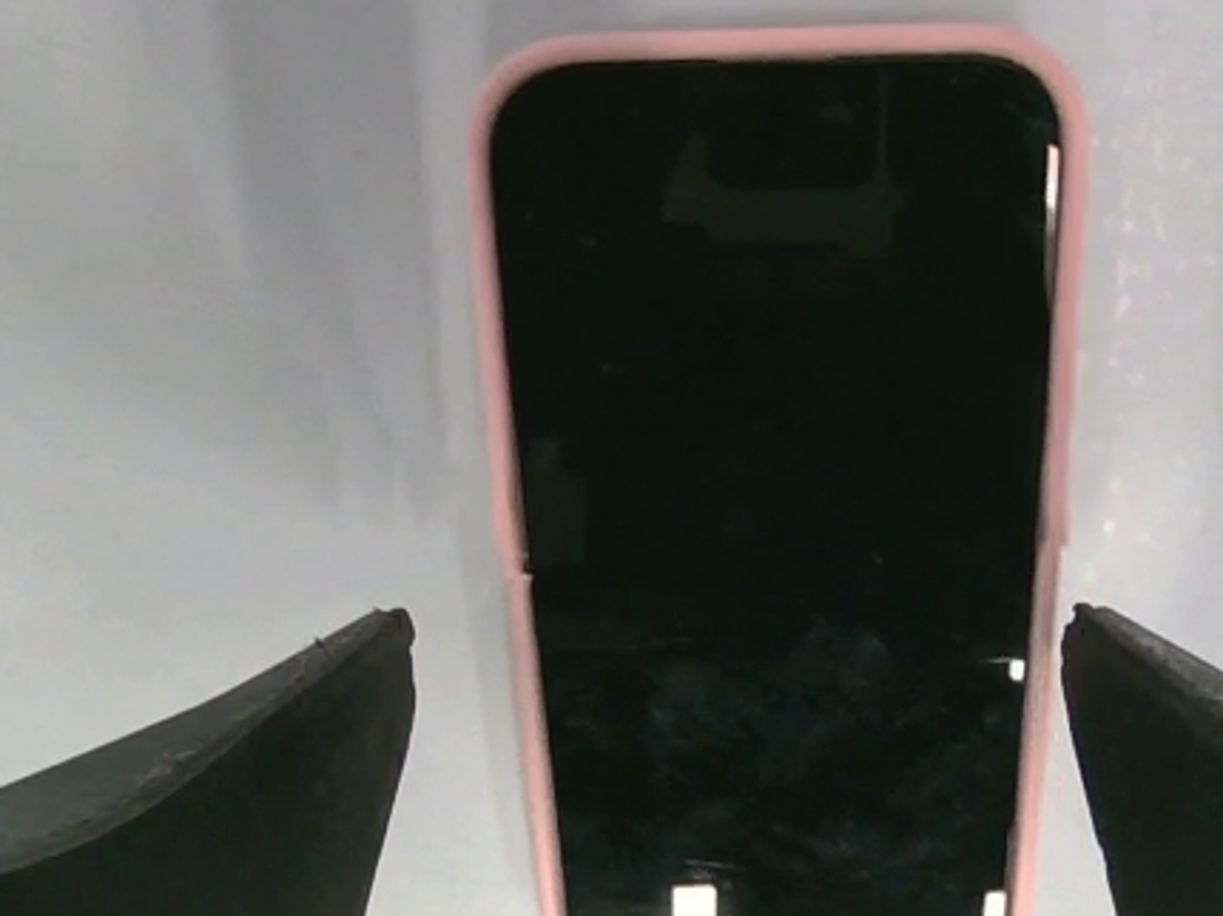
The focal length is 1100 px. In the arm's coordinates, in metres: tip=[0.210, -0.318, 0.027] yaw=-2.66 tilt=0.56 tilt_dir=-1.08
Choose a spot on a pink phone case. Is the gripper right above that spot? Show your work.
Pink phone case: pixel (848, 41)
Going straight down, the gripper lands at: (733, 613)
Offset right in the image ≈ 0.014 m
Offset up in the image ≈ 0.075 m
Image right, in the arm's axes = (cos(yaw), sin(yaw)) = (cos(-2.66), sin(-2.66)) = (-0.886, -0.463)
Image up, in the arm's axes = (-sin(yaw), cos(yaw)) = (0.463, -0.886)
Move = offset right × image right + offset up × image up = 0.014 × (-0.886, -0.463) + 0.075 × (0.463, -0.886) = (0.022, -0.073) m
Goal = tip + move = (0.210, -0.318) + (0.022, -0.073) = (0.232, -0.391) m
Distance to move = √(0.022² + (-0.073)²) = 0.076 m
Lined up (within 0.02 m)? 0.076 ≥ 0.02, so no
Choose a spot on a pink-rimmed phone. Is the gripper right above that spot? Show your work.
Pink-rimmed phone: pixel (780, 254)
Going straight down, the gripper lands at: (733, 613)
Offset right in the image ≈ 0.005 m
Offset up in the image ≈ 0.049 m
Image right, in the arm's axes = (cos(yaw), sin(yaw)) = (cos(-2.66), sin(-2.66)) = (-0.886, -0.463)
Image up, in the arm's axes = (-sin(yaw), cos(yaw)) = (0.463, -0.886)
Move = offset right × image right + offset up × image up = 0.005 × (-0.886, -0.463) + 0.049 × (0.463, -0.886) = (0.018, -0.046) m
Goal = tip + move = (0.210, -0.318) + (0.018, -0.046) = (0.228, -0.364) m
Distance to move = √(0.018² + (-0.046)²) = 0.049 m
Lined up (within 0.02 m)? 0.049 ≥ 0.02, so no
